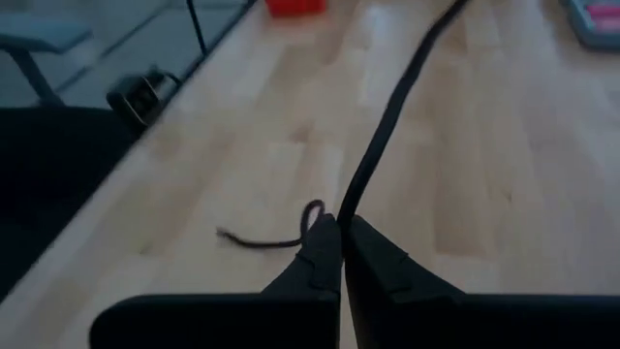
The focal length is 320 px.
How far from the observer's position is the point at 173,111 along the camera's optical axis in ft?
1.310

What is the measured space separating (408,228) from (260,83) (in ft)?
0.899

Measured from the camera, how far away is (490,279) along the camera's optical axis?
0.713ft

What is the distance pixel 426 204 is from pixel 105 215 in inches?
11.59

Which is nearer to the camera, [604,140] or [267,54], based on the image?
[604,140]

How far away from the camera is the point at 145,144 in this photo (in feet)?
1.183

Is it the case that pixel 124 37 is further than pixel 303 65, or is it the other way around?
pixel 124 37

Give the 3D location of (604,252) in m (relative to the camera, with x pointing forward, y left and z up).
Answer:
(0.220, -0.205, -0.054)

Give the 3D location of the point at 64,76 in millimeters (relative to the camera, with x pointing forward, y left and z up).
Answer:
(2108, 1672, 673)

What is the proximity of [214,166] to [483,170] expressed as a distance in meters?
0.257

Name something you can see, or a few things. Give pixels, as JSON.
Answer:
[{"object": "cord", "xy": [347, 210]}]

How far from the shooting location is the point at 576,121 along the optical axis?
1.002 feet

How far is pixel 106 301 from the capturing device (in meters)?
0.239

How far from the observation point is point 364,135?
0.329 metres

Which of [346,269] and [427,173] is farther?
[427,173]

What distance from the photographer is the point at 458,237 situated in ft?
0.791

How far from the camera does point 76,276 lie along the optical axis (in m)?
0.256

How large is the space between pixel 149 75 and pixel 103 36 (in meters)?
2.756
